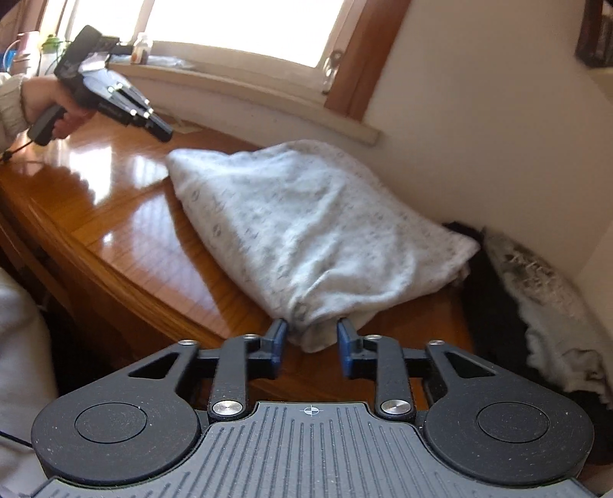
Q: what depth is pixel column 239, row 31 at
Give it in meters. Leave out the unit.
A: 0.519
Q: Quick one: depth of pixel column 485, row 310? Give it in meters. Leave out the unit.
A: 0.287
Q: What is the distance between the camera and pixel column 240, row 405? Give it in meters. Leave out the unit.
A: 0.060
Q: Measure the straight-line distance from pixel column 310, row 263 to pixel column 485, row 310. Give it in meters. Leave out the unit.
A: 0.228
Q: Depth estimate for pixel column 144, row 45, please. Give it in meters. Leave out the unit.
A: 0.475
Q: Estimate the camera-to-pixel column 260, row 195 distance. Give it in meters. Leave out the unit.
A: 0.252
